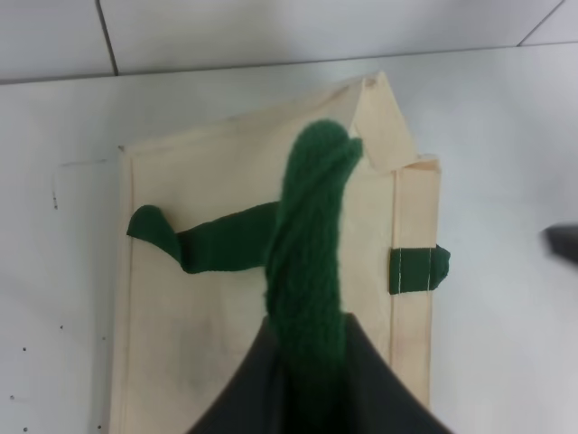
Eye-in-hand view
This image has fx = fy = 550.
1. How far does the point at (498,334) sit from the point at (32,155)? Measure in inches. Roughly is fine.
approx. 17 in
2. distance camera the point at (532,316)
Measure in inches. Roughly is fine.
approx. 20 in
3. Quick one: depth of the point at (153,51)? Measure in inches. Roughly is fine.
approx. 18 in
4. Can you tell how far the point at (197,377) is from the camera? Measure in inches. Roughly is fine.
approx. 17 in
5. How far off is the point at (107,240) from whoever took this picture? Measure in inches. Roughly is fine.
approx. 18 in
6. Estimate the distance between the camera and the point at (435,299). Measure in inches. Roughly is fine.
approx. 19 in
7. Is it more than 10 in from the camera to the point at (498,334)?
yep
8. How far off is the point at (32,155) from whoever took this picture? Measure in inches. Roughly is fine.
approx. 18 in
